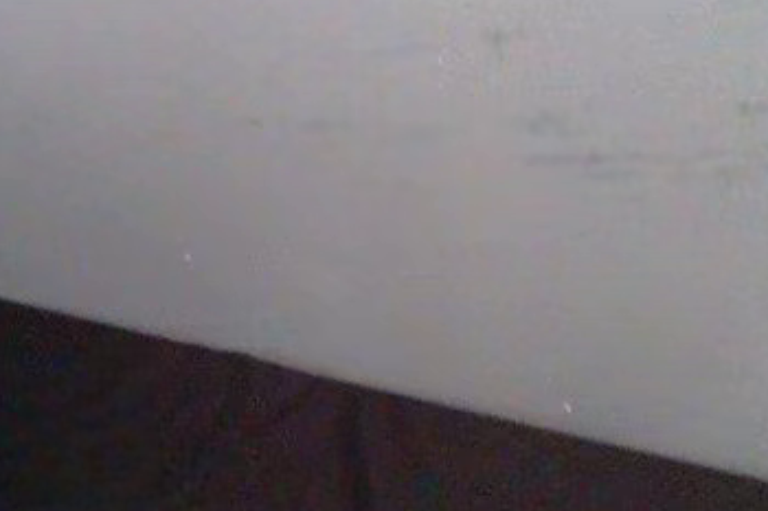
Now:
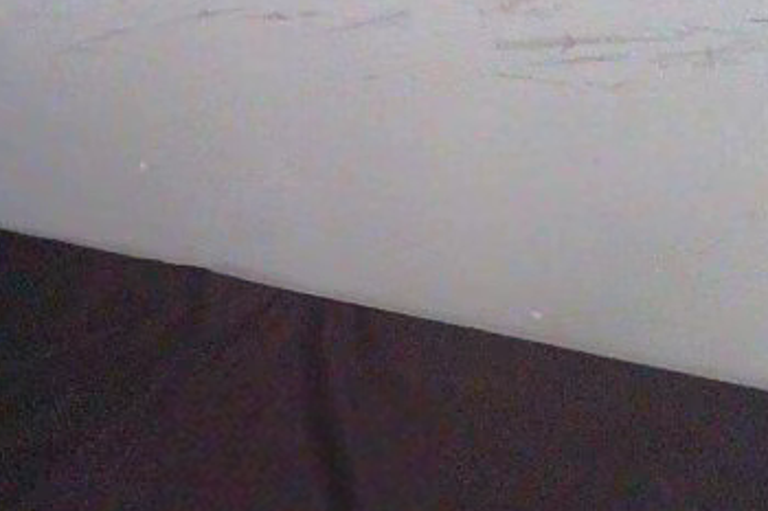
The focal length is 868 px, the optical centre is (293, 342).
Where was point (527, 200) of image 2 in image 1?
[556, 299]
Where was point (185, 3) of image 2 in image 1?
[233, 111]
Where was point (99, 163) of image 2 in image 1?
[146, 252]
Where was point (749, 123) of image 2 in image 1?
[763, 237]
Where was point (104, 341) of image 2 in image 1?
[150, 423]
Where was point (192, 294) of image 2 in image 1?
[233, 379]
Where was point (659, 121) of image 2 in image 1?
[679, 232]
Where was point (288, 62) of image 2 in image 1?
[329, 167]
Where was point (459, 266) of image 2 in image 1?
[491, 358]
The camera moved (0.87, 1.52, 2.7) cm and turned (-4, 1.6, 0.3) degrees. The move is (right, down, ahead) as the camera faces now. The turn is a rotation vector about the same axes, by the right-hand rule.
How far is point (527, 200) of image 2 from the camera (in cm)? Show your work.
Same point in image 1: (556, 299)
Lens distortion: small
Without the rotation = (556, 299) rotated by (4, -1.6, -0.3) degrees = (531, 237)
Disparity in y = 237 - 200 = 37 px
Pixels from centre = 237 - 342 = -105 px
Depth = (focal length × move down - pixels from centre × move ahead) / disparity = (868 × 1.52 - (-105) × 2.7) / 37 = (1319.36 - (-283.5)) / 37 = 1602.86 / 37 = 43.3 cm
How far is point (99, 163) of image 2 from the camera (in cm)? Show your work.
Same point in image 1: (146, 252)
Lens distortion: small
Without the rotation = (146, 252) rotated by (4, -1.6, -0.3) degrees = (119, 190)
Disparity in y = 190 - 163 = 27 px
Pixels from centre = 190 - 342 = -152 px
Depth = (focal length × move down - pixels from centre × move ahead) / disparity = (868 × 1.52 - (-152) × 2.7) / 27 = (1319.36 - (-410.4)) / 27 = 1729.76 / 27 = 64.1 cm
